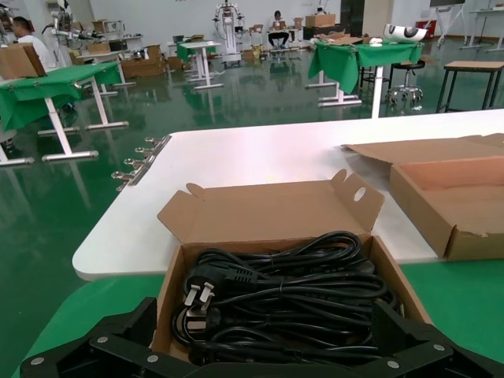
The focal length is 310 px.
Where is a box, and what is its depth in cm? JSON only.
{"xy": [319, 20], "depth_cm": 487.5}
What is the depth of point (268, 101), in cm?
378.9
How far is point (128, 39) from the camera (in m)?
5.80
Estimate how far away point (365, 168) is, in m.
0.58
